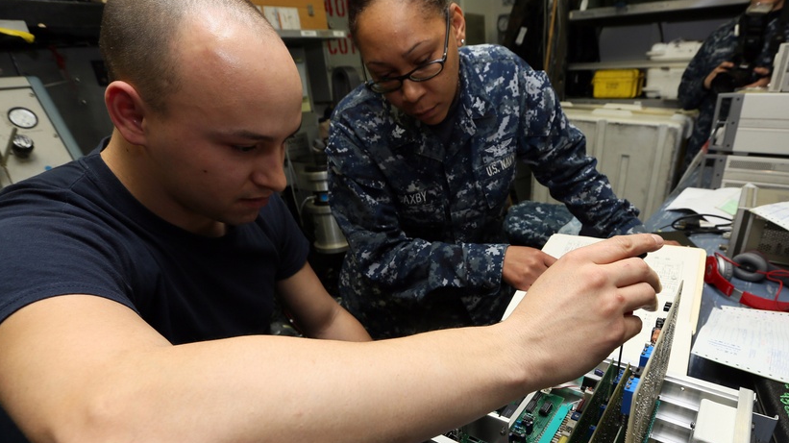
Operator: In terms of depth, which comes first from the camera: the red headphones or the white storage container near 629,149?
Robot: The red headphones
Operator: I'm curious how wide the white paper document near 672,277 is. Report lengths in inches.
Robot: 9.1 inches
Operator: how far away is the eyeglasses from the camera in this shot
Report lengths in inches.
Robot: 28.7 inches
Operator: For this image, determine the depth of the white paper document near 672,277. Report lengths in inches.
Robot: 27.2 inches
